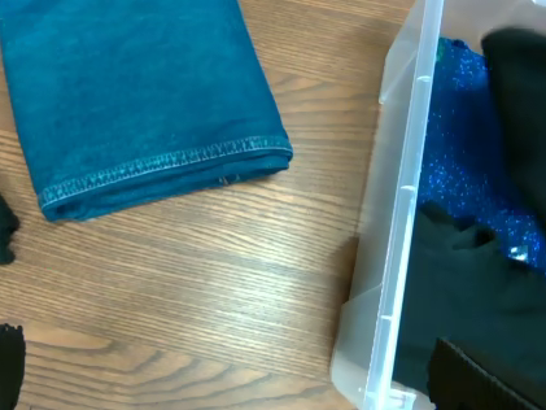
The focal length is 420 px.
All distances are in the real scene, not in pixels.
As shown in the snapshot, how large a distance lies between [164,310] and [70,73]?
0.22 metres

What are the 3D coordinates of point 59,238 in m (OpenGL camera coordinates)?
(-0.188, -0.029, -0.351)

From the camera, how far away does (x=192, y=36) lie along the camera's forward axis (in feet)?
1.17

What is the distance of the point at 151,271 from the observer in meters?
0.36

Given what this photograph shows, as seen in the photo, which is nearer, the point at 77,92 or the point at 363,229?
the point at 77,92

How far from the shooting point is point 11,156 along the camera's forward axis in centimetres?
36.1

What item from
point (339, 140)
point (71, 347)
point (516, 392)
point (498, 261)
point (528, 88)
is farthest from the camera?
point (339, 140)

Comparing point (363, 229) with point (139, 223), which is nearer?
point (139, 223)

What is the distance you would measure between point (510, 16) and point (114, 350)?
44.2 centimetres

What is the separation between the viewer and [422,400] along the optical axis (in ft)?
1.21

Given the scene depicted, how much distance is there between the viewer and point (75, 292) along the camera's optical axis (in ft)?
1.12

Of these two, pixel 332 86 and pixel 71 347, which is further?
pixel 332 86

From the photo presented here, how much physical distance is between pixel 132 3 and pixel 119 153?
0.467 feet

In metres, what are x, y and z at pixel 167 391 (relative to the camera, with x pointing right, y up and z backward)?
(-0.086, -0.152, -0.336)

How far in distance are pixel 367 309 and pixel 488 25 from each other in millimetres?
285

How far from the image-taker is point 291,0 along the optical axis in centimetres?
45.7

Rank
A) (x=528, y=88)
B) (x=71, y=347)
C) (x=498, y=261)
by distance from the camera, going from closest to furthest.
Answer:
1. (x=528, y=88)
2. (x=71, y=347)
3. (x=498, y=261)

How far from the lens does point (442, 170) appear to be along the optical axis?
14.90 inches

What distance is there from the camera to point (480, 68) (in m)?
0.39

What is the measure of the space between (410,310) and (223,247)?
0.531 feet

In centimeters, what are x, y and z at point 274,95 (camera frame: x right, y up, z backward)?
(0.0, 11.0, -42.3)

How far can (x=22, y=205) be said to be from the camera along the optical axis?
0.35 meters

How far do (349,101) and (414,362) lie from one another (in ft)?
0.81
